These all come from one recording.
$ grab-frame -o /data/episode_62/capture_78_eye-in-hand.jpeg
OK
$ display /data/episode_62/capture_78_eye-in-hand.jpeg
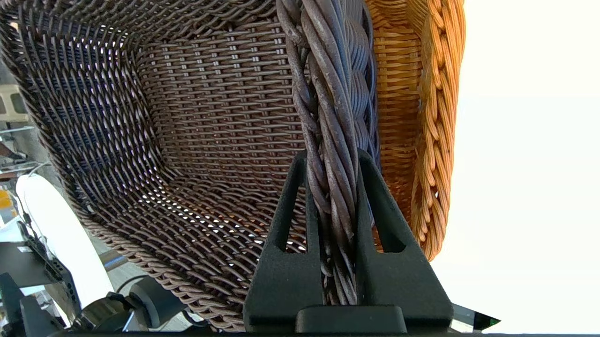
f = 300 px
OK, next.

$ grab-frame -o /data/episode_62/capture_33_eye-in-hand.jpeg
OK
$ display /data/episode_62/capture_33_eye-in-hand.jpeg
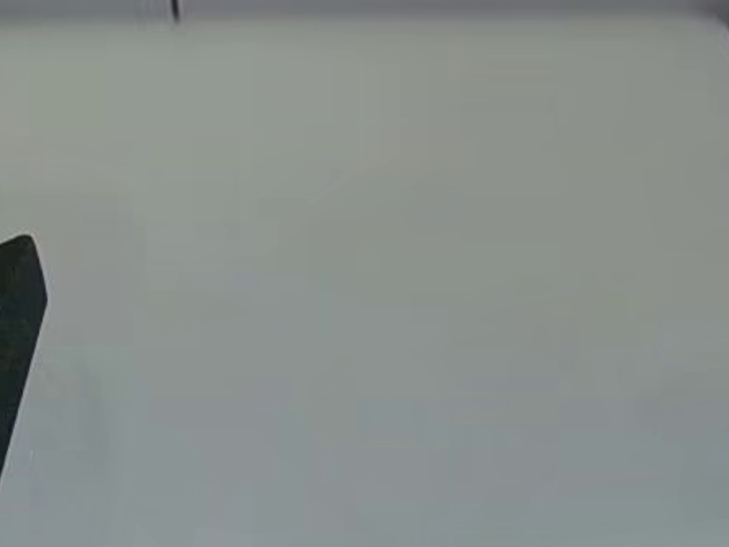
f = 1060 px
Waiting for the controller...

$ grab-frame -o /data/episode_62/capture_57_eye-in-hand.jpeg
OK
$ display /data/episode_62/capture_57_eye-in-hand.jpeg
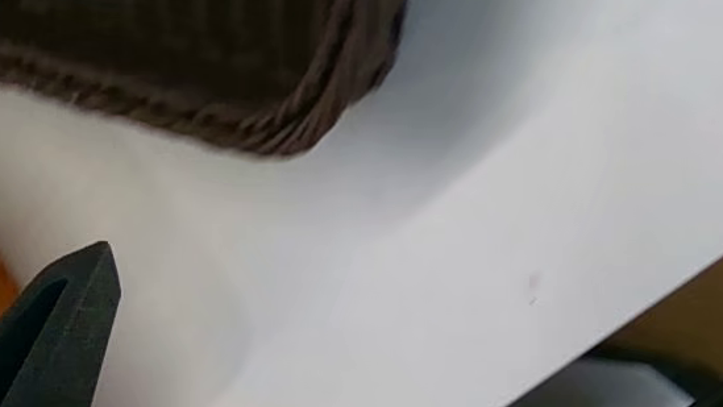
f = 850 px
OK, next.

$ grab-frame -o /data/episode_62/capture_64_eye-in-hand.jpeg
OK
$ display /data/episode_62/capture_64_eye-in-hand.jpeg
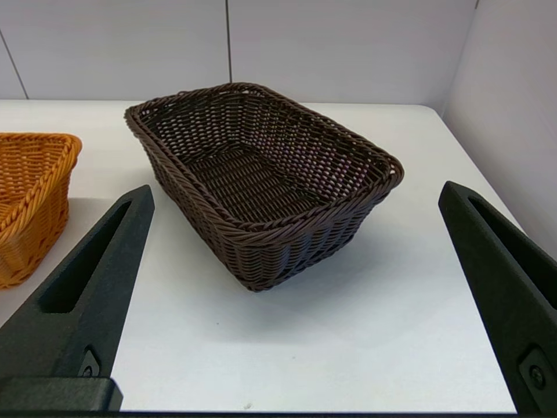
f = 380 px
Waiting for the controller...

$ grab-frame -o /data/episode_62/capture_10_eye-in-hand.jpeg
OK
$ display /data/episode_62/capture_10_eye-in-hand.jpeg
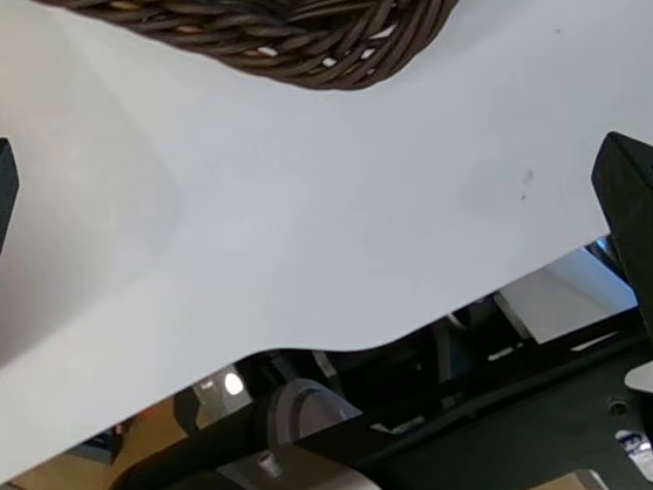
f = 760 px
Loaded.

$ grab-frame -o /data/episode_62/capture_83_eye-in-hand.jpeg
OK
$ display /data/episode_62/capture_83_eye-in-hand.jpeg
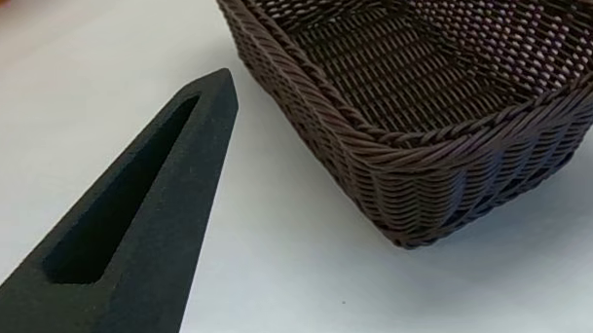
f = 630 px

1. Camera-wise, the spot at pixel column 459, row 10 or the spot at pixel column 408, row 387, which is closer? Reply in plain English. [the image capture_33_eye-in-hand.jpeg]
I'd say the spot at pixel column 408, row 387.
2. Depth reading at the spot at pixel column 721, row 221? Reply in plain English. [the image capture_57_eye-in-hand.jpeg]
It's 322 millimeters away.
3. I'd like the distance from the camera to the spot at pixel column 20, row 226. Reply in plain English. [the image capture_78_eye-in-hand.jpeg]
Its depth is about 1274 millimeters.
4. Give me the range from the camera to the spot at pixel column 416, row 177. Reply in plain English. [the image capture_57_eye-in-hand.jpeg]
Close to 371 millimeters.
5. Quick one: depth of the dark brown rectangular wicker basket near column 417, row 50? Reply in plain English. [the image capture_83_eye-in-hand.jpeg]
Roughly 465 millimeters from the viewpoint.
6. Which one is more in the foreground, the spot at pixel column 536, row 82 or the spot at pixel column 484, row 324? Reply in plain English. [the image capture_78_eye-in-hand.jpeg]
The spot at pixel column 536, row 82 is closer to the camera.
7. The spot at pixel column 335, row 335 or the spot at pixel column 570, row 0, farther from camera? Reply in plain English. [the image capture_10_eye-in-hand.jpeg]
The spot at pixel column 335, row 335 is farther.
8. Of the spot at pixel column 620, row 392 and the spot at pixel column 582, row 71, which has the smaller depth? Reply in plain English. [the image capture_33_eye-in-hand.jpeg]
Looks like the spot at pixel column 620, row 392.
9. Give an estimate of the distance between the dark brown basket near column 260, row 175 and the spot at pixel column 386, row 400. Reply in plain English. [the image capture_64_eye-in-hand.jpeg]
~301 millimeters
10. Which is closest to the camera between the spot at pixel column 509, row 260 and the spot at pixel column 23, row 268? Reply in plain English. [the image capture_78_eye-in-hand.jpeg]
It's the spot at pixel column 509, row 260.
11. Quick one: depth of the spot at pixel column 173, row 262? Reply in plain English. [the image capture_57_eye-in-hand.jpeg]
About 419 millimeters from the camera.
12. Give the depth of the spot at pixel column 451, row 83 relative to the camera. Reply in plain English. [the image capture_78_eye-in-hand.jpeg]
It's 146 millimeters away.
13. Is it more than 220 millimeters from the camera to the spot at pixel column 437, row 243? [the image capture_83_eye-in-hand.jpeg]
yep
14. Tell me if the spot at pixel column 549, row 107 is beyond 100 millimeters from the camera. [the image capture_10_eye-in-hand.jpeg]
yep
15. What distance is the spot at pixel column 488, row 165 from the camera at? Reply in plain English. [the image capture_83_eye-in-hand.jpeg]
It's 292 millimeters away.
